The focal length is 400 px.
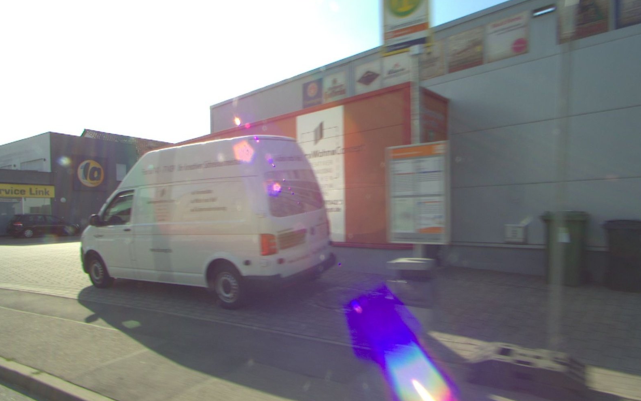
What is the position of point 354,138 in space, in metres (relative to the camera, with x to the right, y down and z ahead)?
(0.64, -1.12, 7.59)

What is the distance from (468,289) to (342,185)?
3.05 metres

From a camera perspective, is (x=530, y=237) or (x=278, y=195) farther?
(x=530, y=237)

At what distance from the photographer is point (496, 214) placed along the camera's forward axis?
7273mm

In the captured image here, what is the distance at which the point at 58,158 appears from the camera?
2802 centimetres

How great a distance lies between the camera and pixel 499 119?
728 centimetres

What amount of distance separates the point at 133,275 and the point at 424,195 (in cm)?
557

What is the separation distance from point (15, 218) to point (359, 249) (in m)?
25.8

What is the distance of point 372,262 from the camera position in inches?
283

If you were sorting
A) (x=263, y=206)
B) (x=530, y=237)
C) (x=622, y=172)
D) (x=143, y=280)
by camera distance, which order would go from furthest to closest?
(x=143, y=280)
(x=530, y=237)
(x=622, y=172)
(x=263, y=206)

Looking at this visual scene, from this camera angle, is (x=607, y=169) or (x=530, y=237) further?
(x=530, y=237)

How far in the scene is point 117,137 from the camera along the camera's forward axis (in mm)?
38578

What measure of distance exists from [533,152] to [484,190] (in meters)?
0.99

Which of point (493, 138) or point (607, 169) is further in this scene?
point (493, 138)

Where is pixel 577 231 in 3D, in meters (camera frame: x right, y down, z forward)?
(3.66, 0.43, 5.76)

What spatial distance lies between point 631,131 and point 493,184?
2.04 metres

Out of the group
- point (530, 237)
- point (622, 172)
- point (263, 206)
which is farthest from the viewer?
point (530, 237)

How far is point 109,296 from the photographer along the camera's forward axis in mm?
6570

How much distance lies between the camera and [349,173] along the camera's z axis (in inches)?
302

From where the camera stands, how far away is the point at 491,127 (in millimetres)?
7375

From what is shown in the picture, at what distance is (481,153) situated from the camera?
7.45m

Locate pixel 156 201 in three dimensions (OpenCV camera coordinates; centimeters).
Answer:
(-270, 2, 645)

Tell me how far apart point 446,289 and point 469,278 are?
0.76m
